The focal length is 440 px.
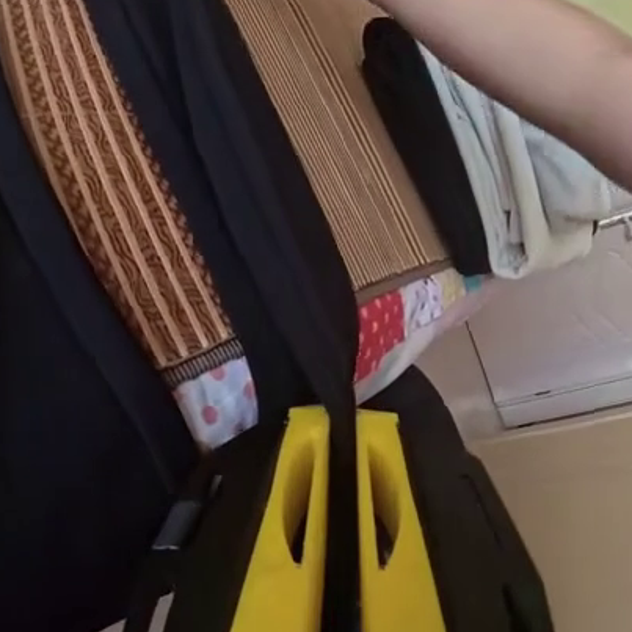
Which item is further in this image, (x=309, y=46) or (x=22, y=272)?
(x=309, y=46)

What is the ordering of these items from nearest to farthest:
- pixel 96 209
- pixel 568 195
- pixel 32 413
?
pixel 32 413 → pixel 96 209 → pixel 568 195

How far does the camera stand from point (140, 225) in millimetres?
202

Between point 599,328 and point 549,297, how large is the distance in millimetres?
306

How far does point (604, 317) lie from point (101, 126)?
2.322 meters

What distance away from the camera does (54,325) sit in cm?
14.9

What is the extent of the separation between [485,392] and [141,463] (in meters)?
2.450

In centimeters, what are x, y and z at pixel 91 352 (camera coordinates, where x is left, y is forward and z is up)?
(8.3, 15.4, -1.0)

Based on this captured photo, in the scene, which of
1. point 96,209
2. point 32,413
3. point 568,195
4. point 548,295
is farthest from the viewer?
point 548,295

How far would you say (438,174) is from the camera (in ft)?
1.710

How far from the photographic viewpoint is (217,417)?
196 millimetres

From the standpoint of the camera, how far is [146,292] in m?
0.193

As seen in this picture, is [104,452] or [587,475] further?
[587,475]

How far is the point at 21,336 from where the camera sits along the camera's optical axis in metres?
0.140

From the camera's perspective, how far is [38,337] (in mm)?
144

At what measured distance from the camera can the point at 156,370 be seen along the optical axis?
175 millimetres

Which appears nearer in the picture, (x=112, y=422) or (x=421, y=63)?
(x=112, y=422)

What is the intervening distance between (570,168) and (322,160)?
288mm

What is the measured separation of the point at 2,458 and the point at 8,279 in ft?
0.209

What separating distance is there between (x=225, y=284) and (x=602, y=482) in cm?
119.0

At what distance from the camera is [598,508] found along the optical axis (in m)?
0.878

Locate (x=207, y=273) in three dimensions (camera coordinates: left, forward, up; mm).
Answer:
(53, 218, 22)

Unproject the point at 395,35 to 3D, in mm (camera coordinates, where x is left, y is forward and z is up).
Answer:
(-91, 507, 359)
